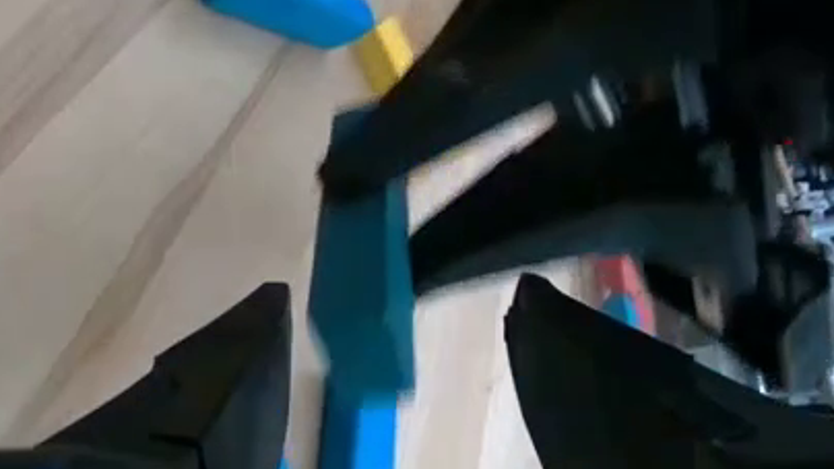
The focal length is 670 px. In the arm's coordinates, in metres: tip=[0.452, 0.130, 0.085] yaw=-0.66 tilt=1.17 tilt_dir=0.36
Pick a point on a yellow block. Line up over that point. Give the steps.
Yellow block: pixel (382, 50)
Spot straight below the gripper: (321, 325)
Error right in the picture ~ 0.109 m
Error up in the picture ~ 0.177 m
Picture right, in the arm's axes = (cos(yaw), sin(yaw)) = (cos(-0.66), sin(-0.66)) = (0.790, -0.613)
Picture up, in the arm's axes = (-sin(yaw), cos(yaw)) = (0.613, 0.790)
Move = error right * picture right + error up * picture up = 0.109 * (0.790, -0.613) + 0.177 * (0.613, 0.790) = (0.195, 0.073) m
Goal = tip + move = (0.452, 0.130) + (0.195, 0.073) = (0.647, 0.203) m
Length of the move = sqrt(0.195**2 + 0.073**2) = 0.208 m
Lined up before the move (within 0.02 m)? 0.208 >= 0.02, so no
